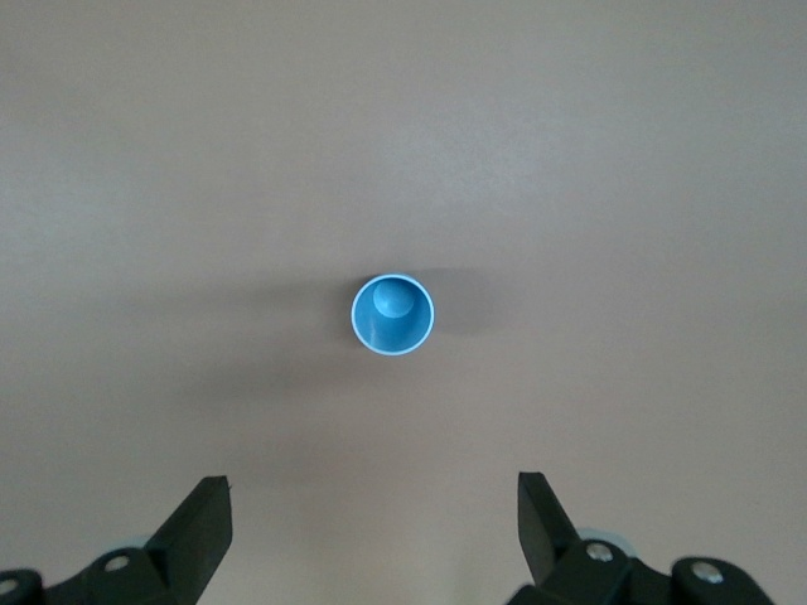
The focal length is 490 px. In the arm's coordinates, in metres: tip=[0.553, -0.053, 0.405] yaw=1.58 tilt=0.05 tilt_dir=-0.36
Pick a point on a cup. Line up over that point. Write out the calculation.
Cup: at (394, 308)
Spot straight below the gripper: (400, 300)
Offset right in the image: about -0.007 m
Offset up in the image: about -0.009 m
Image right, in the arm's axes = (cos(yaw), sin(yaw)) = (cos(1.58), sin(1.58)) = (-0.009, 1.000)
Image up, in the arm's axes = (-sin(yaw), cos(yaw)) = (-1.000, -0.009)
Move = offset right * image right + offset up * image up = -0.007 * (-0.009, 1.000) + (-0.009) * (-1.000, -0.009) = (0.009, -0.007) m
Goal = tip + move = (0.553, -0.053) + (0.009, -0.007) = (0.562, -0.060) m
Length of the move = sqrt(0.009^2 + (-0.007)^2) = 0.011 m
Lined up before moving (within 0.02 m)? 0.011 < 0.02, so yes
